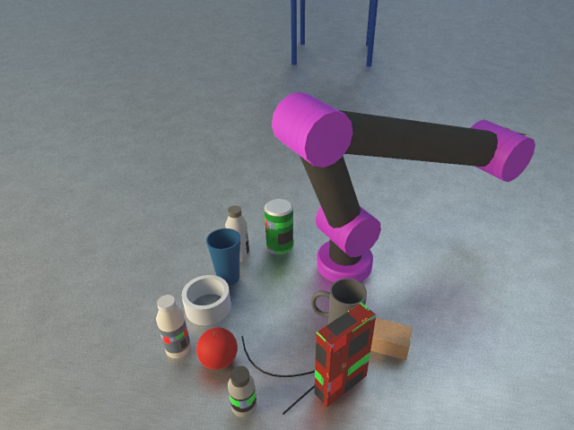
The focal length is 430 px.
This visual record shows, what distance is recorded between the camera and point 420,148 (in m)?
0.78

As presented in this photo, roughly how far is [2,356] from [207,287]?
0.40m

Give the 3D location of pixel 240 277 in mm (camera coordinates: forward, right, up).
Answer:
(970, -104, -141)

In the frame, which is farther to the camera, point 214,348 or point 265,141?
point 265,141

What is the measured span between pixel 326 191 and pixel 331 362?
0.30 metres

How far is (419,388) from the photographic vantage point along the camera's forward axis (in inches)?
29.23

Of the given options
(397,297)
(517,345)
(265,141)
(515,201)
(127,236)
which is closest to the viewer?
(517,345)

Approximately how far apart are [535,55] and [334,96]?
123.3cm

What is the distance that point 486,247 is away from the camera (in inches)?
40.76

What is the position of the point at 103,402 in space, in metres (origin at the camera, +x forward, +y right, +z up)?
(0.732, -0.313, -0.320)

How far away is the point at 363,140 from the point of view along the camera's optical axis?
0.73m

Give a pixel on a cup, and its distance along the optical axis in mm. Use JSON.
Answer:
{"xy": [227, 256], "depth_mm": 889}

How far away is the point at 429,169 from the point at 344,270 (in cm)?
57.8

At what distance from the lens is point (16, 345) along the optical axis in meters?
0.83

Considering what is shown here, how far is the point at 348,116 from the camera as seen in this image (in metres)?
0.73

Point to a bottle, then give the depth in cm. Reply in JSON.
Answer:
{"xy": [172, 327], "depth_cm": 75.0}

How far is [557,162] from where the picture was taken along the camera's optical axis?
1.36 metres

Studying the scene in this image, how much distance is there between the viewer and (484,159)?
0.85m

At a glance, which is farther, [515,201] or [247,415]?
[515,201]
